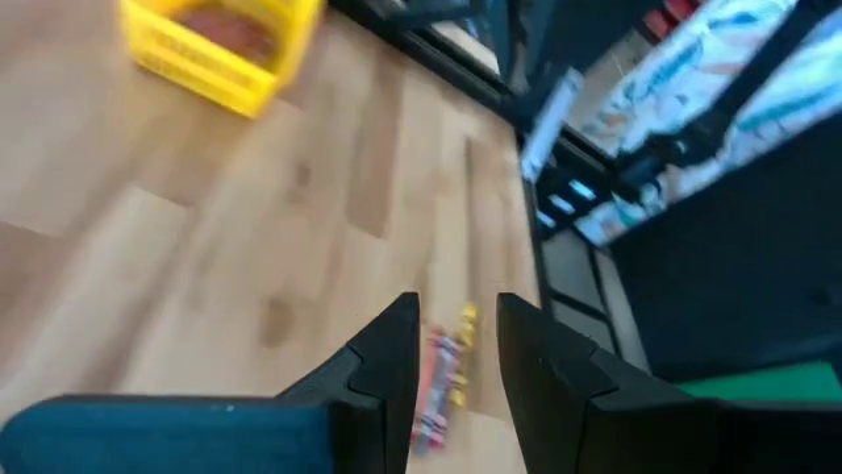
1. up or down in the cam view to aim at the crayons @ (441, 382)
Go down to aim at the crayons @ (441, 382).
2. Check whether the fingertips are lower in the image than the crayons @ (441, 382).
No.
